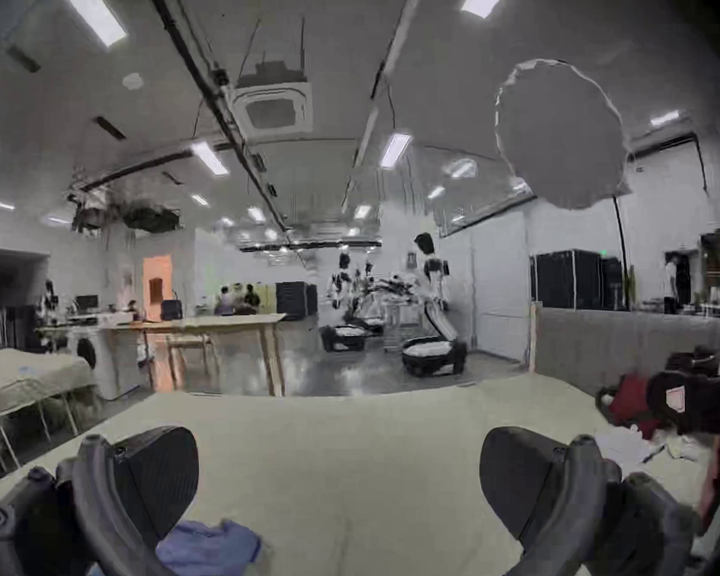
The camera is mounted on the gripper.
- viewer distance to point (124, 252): 516.8cm
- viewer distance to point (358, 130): 560.1cm
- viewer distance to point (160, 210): 498.3cm
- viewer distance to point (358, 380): 258.1cm
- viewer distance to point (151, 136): 318.8cm
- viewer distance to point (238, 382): 252.3cm
